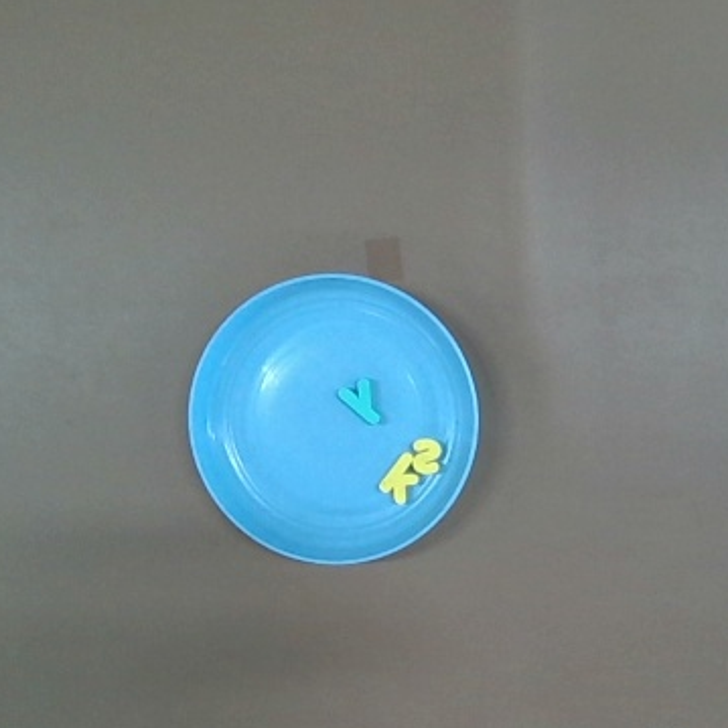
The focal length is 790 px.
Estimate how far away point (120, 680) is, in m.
0.57
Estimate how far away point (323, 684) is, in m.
0.57
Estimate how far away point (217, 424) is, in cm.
54.5
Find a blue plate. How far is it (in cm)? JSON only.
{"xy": [293, 451], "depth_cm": 55.7}
